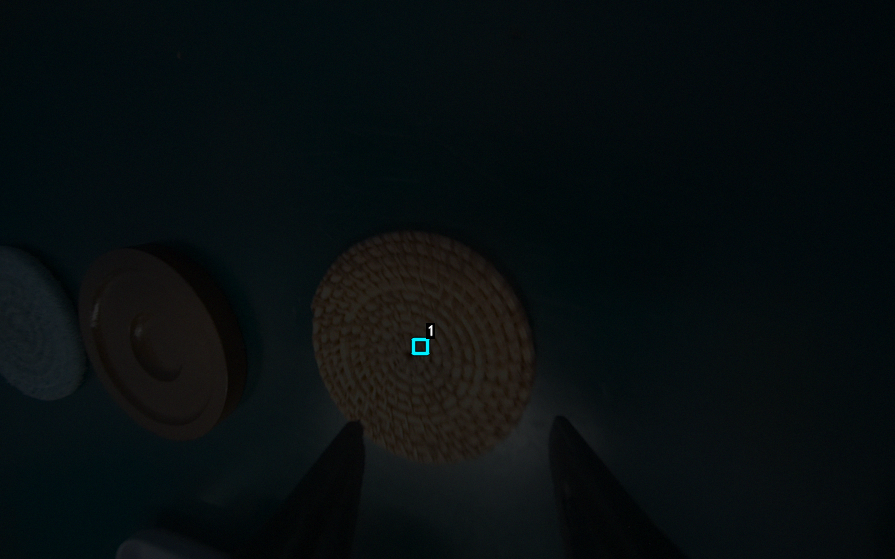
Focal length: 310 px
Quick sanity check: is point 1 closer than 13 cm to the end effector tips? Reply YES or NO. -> YES
